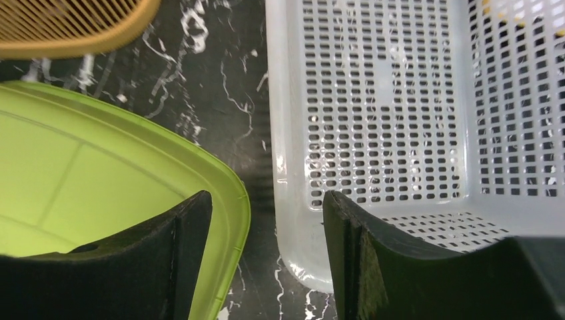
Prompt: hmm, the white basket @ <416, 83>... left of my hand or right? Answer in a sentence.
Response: For alignment with the white basket @ <416, 83>, the direction of travel is right.

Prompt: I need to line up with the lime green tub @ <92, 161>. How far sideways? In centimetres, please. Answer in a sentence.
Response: I need to move sideways to line up with the lime green tub @ <92, 161>, and the move is 12.0 cm to the left.

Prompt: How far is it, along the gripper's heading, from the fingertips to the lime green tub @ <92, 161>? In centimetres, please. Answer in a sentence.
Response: Along the gripper's pointing direction, the lime green tub @ <92, 161> lies ahead of the fingertips by 4.5 cm.

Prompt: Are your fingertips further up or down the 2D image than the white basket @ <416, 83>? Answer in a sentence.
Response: In the 2D image, the fingertips appear further down.

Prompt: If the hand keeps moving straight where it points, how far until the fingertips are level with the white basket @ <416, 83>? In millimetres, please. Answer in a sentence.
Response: The approach-axis offset between the TCP and the white basket @ <416, 83> is 183 mm.

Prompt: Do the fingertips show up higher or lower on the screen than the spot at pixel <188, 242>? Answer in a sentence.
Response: The fingertips are higher in the frame.

